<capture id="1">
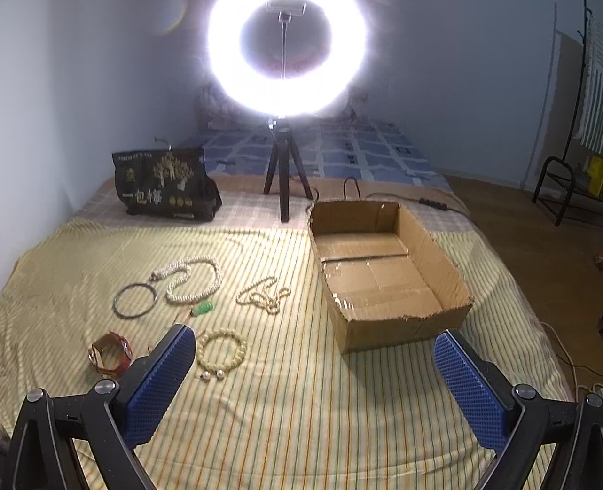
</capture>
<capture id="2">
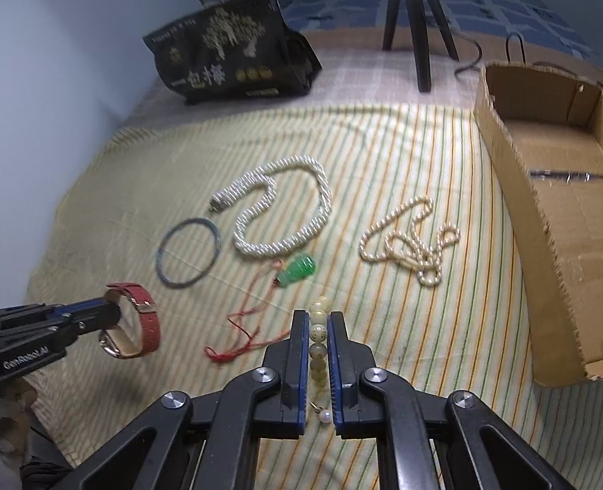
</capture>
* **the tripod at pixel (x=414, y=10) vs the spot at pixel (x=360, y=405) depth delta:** 15.5 centimetres
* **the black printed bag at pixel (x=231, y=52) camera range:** 29.8 centimetres
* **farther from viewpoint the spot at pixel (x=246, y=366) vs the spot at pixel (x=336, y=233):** The spot at pixel (x=336, y=233)
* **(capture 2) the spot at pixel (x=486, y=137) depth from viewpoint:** 19.7 centimetres
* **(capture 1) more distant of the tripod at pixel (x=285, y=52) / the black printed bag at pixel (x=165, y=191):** The black printed bag
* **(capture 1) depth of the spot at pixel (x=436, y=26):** 121.9 centimetres
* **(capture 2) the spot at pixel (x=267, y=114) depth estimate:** 31.2 centimetres
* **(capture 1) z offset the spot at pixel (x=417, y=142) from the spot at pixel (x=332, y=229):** 119.4 centimetres
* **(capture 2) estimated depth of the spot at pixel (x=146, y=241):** 27.5 centimetres
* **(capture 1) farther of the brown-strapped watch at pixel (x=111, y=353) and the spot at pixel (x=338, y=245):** The spot at pixel (x=338, y=245)
